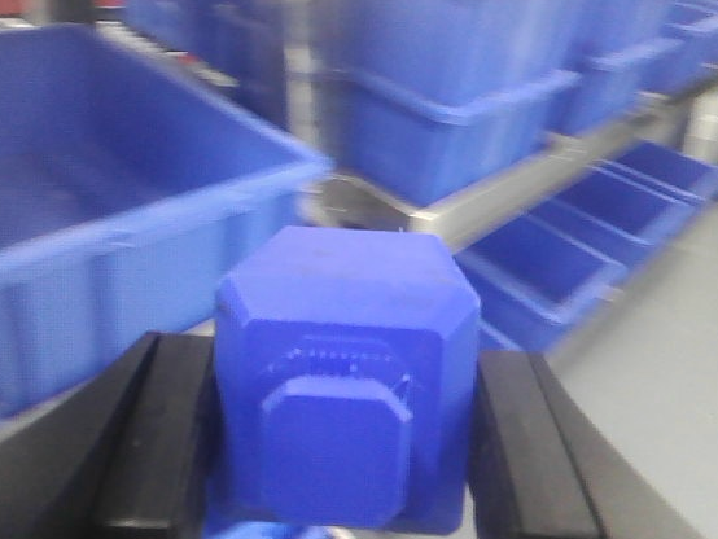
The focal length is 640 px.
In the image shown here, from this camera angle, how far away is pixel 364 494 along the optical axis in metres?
0.102

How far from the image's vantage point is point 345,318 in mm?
95

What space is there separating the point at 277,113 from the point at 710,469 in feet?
4.431

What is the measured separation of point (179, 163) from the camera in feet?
2.582

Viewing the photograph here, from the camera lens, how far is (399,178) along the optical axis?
94.5cm

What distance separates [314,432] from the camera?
9.6cm

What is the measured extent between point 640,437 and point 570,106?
0.908m

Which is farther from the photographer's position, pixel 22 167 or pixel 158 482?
pixel 22 167

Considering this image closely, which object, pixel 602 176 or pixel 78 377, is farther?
pixel 602 176

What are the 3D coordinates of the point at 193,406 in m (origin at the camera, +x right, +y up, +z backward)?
(-0.024, -0.020, -0.094)

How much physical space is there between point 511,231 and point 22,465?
1792mm

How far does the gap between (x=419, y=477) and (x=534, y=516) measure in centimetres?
2.9

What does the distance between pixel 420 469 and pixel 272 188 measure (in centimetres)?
52.2

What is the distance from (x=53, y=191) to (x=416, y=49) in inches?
19.61

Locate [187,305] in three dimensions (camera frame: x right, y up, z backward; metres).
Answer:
(-0.164, -0.034, -0.606)

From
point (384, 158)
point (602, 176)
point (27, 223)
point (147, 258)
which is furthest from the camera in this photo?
point (602, 176)

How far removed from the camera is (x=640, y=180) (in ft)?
6.837

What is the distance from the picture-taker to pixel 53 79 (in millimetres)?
829

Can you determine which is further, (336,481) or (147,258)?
(147,258)

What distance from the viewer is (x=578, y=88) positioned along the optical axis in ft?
3.871

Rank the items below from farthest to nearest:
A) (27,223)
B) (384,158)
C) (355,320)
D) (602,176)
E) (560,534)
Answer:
(602,176) > (384,158) > (27,223) > (355,320) > (560,534)

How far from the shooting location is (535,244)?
176.6 cm

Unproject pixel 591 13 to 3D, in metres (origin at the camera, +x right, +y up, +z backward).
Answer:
(0.379, 0.419, -1.064)
